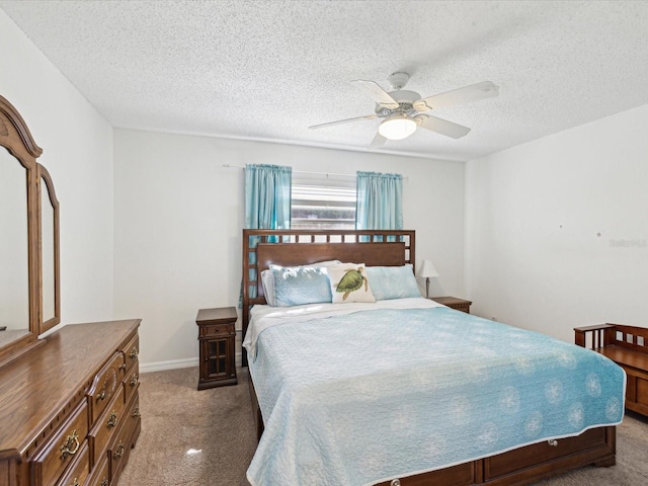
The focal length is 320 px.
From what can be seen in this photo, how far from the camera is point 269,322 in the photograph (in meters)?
2.61

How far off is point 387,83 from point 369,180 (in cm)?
184

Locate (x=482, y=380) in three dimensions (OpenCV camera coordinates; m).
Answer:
(0.85, 0.73, 1.71)

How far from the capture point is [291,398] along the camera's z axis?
4.84 feet

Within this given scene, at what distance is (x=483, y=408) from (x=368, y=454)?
2.20ft

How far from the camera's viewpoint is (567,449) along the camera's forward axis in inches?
73.5

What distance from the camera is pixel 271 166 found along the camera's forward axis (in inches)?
146

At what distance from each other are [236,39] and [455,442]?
247 centimetres

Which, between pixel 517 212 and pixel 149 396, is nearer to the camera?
pixel 149 396

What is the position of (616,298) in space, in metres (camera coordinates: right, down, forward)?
(2.66, 0.50, 2.91)

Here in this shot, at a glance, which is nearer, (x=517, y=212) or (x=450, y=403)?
(x=450, y=403)

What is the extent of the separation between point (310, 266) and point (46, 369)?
92.7 inches

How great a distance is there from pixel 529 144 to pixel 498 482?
11.5 feet

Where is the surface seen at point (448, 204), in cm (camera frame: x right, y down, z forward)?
(181, -57, 465)

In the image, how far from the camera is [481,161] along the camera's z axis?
4.46 metres

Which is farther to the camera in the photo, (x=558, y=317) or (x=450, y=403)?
(x=558, y=317)

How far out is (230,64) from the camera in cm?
210

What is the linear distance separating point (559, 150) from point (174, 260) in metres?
4.31

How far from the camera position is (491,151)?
4.16 m

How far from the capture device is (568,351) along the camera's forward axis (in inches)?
76.4

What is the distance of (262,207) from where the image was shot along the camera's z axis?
12.0 feet

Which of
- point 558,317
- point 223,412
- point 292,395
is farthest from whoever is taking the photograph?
point 558,317

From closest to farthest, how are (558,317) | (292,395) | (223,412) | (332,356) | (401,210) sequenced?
(292,395), (332,356), (223,412), (558,317), (401,210)
